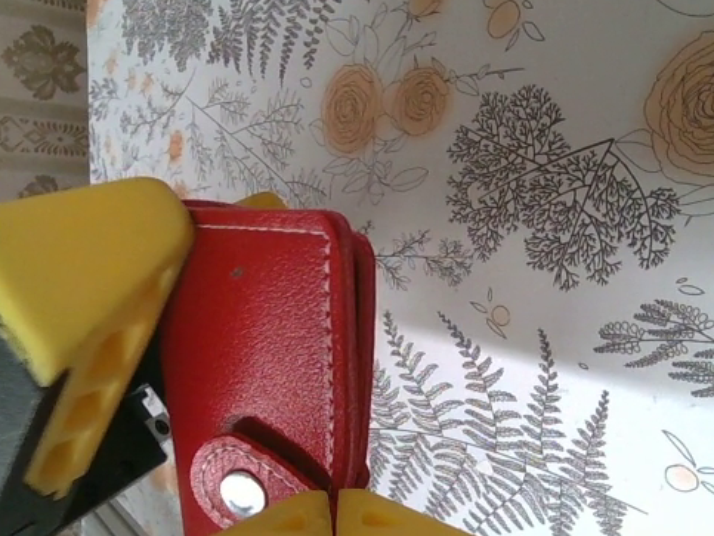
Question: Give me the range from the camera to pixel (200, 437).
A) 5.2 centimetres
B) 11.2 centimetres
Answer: B)

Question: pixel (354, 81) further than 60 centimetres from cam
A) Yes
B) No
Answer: B)

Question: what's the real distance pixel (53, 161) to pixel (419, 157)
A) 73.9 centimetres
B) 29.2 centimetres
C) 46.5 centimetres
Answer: C)

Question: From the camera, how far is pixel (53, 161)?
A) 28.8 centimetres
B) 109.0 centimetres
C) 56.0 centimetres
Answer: C)

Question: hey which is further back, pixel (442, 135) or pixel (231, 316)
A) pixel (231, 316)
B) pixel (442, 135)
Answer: B)

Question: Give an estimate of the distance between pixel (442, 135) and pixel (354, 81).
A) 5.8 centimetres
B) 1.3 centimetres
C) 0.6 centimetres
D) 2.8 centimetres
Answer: A)

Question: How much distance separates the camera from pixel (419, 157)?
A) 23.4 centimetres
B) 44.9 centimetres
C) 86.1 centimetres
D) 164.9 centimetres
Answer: A)

